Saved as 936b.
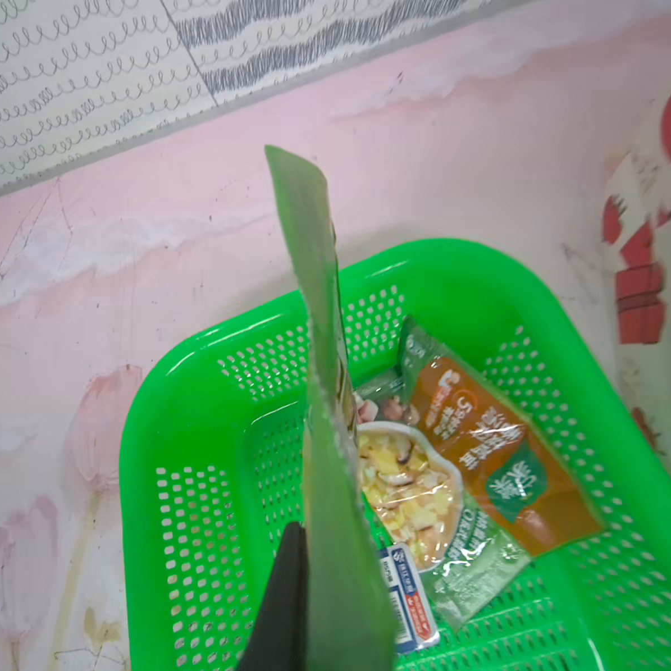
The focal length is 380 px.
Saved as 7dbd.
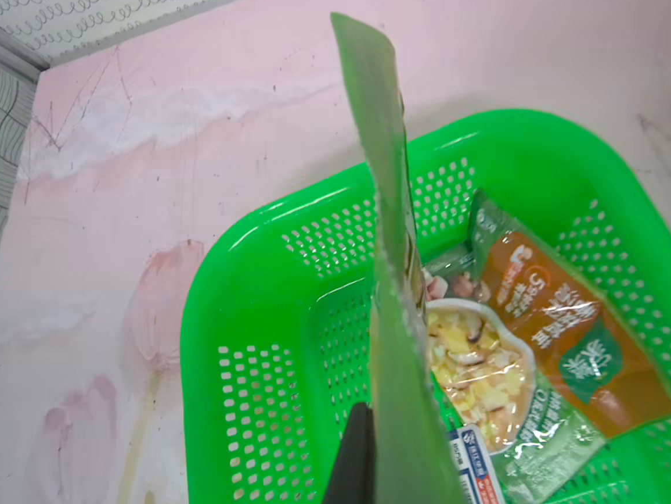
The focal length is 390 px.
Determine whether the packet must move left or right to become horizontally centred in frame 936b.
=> left
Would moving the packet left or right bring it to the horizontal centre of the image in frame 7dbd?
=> left
